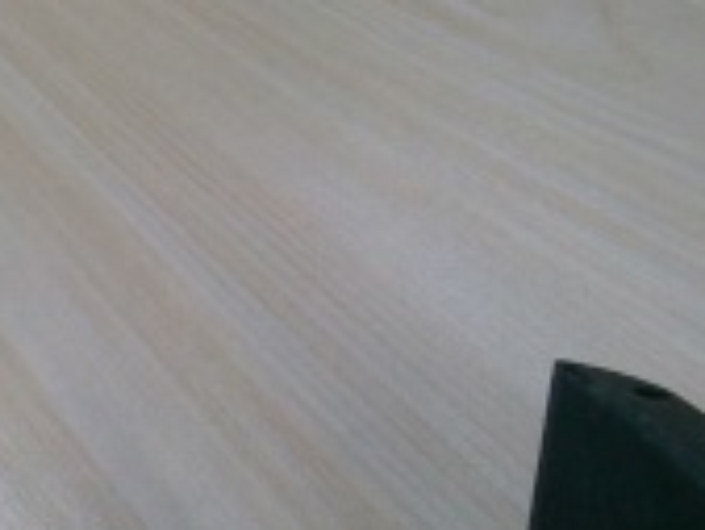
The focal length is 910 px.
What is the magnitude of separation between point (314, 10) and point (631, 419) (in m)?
0.150

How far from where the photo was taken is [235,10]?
0.217 meters

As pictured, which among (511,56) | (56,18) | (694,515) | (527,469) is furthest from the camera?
(56,18)

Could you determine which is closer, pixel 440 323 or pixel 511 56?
pixel 440 323

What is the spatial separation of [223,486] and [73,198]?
7.5 cm

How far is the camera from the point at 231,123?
0.192 m

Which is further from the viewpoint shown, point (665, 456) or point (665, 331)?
point (665, 331)

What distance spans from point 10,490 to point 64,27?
0.414 feet

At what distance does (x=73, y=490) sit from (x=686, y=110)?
0.423ft

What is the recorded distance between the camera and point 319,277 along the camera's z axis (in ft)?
0.535

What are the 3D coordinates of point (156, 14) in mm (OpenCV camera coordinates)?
(-47, -60, 219)

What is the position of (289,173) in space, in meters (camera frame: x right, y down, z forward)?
(-0.013, -0.018, 0.181)

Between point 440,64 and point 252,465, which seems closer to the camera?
point 252,465

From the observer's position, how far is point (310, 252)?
0.167 meters

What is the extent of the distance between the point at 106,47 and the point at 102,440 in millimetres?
107

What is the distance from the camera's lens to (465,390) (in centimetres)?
14.7

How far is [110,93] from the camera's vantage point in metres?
0.202

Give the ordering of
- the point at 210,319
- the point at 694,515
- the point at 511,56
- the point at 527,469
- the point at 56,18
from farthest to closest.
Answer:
1. the point at 56,18
2. the point at 511,56
3. the point at 210,319
4. the point at 527,469
5. the point at 694,515

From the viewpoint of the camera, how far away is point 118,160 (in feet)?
0.614

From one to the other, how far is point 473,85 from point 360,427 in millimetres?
81

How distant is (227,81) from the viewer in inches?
7.89

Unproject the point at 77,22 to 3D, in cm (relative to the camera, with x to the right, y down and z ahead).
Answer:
(-6.8, -6.0, 22.1)

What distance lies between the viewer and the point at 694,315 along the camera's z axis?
153mm
